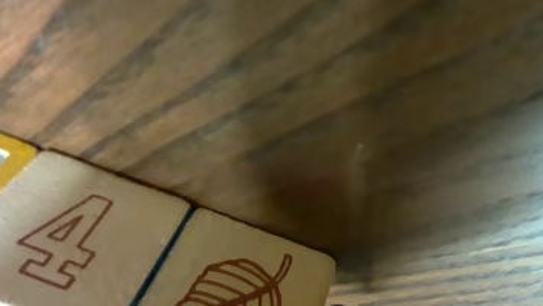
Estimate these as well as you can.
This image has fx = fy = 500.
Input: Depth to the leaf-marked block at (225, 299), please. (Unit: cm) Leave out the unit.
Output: 9.0
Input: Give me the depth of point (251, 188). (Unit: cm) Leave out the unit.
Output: 9.0
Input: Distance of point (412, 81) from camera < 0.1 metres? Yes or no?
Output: yes
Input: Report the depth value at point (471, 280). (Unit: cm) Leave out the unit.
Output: 8.7
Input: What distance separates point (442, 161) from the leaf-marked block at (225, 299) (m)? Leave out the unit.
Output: 0.045
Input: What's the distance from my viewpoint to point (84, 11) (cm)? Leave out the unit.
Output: 7.5
